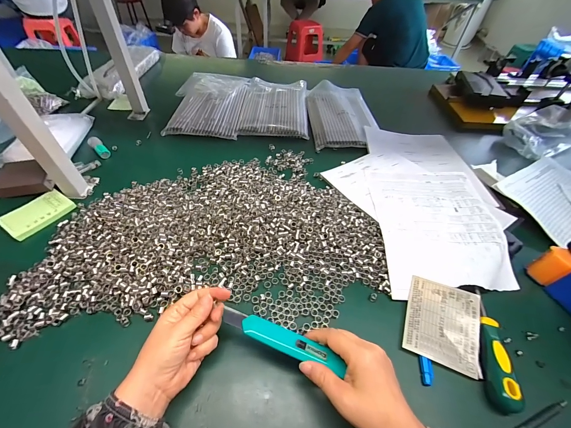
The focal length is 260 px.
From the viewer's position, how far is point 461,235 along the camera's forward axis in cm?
44.8

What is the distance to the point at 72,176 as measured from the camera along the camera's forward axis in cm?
47.9

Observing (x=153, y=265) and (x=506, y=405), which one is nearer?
(x=506, y=405)

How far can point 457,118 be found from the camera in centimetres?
78.2

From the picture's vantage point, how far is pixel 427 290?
38.2cm

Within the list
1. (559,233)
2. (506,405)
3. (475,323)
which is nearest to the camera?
(506,405)

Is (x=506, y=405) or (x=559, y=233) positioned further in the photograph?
(x=559, y=233)

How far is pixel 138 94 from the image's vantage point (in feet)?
2.289

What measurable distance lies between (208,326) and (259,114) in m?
0.588

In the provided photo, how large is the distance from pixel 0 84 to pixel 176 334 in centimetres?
40.9

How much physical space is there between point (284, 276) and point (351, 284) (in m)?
0.103

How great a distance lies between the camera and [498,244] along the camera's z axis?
43.1 cm

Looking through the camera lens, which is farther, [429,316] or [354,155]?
[354,155]

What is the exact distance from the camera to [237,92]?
2.618 ft

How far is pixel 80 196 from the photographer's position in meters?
0.498

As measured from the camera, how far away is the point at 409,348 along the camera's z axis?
0.335 m

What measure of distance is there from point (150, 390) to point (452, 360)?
34.9 centimetres

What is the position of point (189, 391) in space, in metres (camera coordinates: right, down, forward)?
(-0.110, 0.204, 0.301)

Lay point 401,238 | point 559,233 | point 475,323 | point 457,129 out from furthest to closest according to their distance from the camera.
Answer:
point 457,129 → point 559,233 → point 401,238 → point 475,323

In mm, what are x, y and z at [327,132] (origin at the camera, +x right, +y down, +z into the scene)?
(107, -211, 673)

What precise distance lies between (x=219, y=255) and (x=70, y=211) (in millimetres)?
295

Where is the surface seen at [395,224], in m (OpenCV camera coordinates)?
(0.195, 0.019, 0.460)

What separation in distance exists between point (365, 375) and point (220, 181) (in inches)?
16.66
